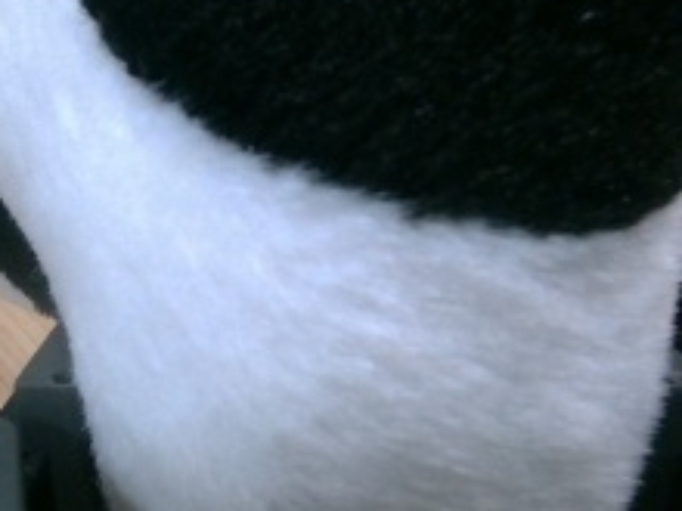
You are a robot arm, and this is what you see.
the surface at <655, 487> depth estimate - 81 mm.
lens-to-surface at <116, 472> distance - 69 mm.
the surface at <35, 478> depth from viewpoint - 70 mm.
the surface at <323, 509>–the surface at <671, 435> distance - 45 mm.
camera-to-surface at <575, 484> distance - 64 mm.
